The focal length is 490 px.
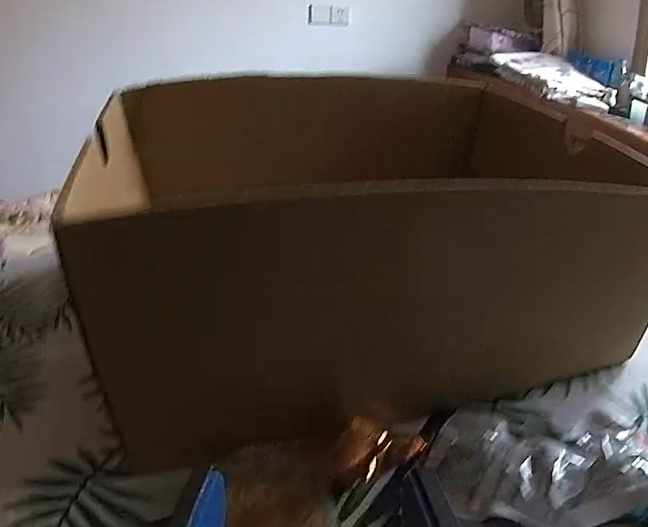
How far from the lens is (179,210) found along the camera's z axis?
0.430ft

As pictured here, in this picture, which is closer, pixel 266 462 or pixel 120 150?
pixel 266 462

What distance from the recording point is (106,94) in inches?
68.29

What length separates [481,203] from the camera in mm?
161

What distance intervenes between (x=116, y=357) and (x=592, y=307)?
21.8 cm

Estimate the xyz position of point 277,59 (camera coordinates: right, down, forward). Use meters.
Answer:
(-0.184, -0.857, 1.908)

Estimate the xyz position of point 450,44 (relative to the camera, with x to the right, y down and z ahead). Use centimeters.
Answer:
(58.5, -105.2, 208.1)

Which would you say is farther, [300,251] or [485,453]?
[485,453]

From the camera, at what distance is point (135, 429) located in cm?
17.0

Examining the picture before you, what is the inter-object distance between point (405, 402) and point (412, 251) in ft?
0.27

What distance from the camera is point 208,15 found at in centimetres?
172.0

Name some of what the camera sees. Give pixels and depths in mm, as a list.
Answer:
- gold wrapper [371, 446]: 173 mm
- brown cardboard box [367, 294]: 168 mm

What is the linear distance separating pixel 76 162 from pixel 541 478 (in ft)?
0.73

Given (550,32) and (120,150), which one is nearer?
(120,150)

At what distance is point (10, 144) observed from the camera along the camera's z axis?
1.66 meters

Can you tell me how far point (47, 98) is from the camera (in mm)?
1642

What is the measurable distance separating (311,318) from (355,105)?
9.89 inches

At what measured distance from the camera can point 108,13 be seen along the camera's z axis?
157.4cm
